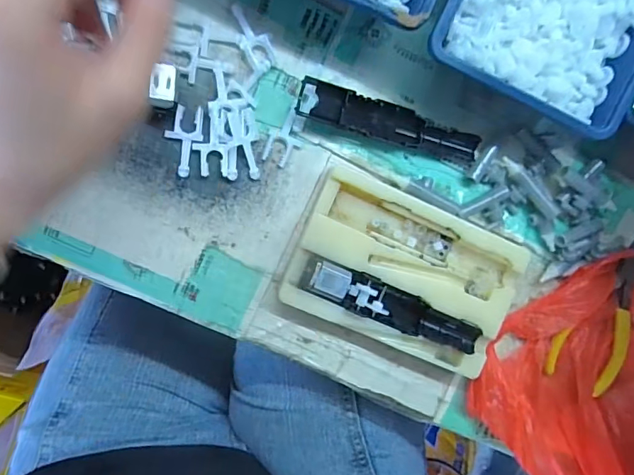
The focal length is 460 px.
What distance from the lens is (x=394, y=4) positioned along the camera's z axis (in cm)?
25.3

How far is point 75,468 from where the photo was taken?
348 millimetres

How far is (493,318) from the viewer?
292 millimetres

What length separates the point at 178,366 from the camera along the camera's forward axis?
0.402 metres

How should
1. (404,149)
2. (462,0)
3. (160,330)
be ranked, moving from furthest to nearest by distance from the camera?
(160,330), (404,149), (462,0)

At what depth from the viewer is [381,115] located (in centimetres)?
28.5

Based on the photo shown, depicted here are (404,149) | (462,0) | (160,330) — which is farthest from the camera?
(160,330)

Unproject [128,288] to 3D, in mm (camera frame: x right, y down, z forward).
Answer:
(-114, 31, 278)

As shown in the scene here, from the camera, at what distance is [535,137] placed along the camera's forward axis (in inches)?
11.91

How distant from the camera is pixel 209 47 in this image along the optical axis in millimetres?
272

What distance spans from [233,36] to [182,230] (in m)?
0.120

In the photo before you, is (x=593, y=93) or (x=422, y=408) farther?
(x=422, y=408)

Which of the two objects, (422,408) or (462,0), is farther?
(422,408)

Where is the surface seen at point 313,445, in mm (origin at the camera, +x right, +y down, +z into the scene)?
(-2, 155, 342)

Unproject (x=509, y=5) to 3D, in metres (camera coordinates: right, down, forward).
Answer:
(0.110, -0.133, 0.262)

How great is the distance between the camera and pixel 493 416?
11.90 inches

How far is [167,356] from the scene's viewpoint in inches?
15.68

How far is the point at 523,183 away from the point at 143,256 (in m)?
0.243

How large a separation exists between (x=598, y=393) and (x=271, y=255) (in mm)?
242

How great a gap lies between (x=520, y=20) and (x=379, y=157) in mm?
110

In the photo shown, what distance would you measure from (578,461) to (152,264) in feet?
1.068

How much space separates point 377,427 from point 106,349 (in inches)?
9.32

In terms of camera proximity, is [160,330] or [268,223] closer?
[268,223]
